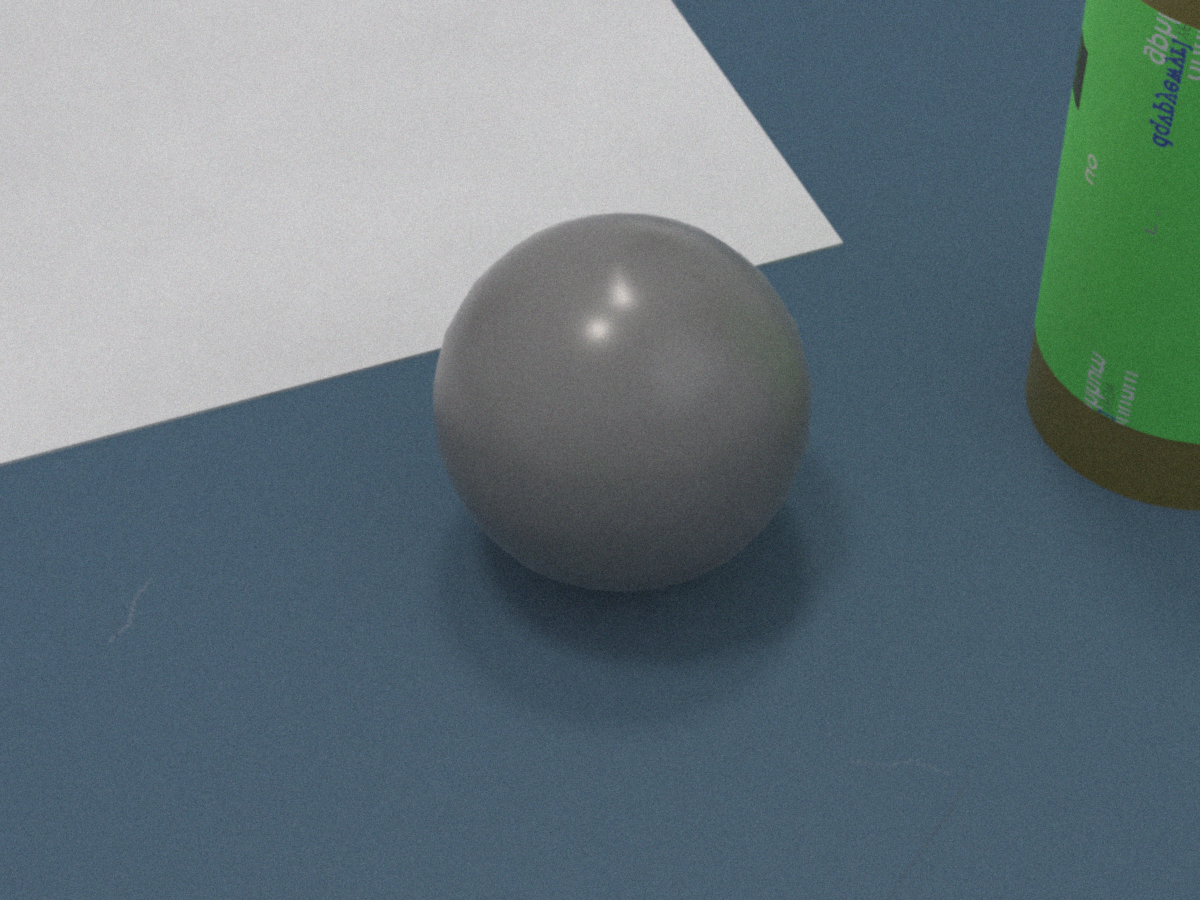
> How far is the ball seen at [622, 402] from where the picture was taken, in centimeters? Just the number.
26.3
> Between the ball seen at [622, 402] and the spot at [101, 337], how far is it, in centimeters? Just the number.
12.7
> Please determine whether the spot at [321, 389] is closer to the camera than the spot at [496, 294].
no
